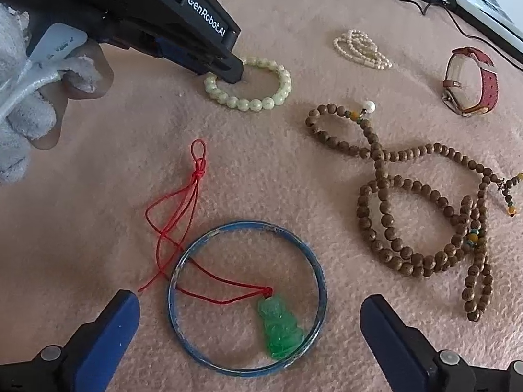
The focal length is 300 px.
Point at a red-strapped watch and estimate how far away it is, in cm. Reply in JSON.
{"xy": [454, 97], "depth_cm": 19.0}
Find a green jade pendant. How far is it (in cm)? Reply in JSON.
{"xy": [283, 334], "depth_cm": 11.5}
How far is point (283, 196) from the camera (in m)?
0.15
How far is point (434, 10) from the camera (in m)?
0.31
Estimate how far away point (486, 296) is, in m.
0.12
